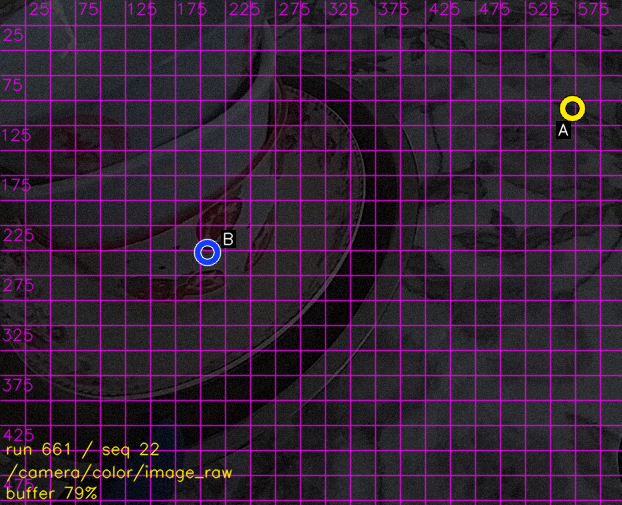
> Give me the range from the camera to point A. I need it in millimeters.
Looks like 282 mm.
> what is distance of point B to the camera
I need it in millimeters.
Roughly 177 mm.
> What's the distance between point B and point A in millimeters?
About 237 mm, straight-line.
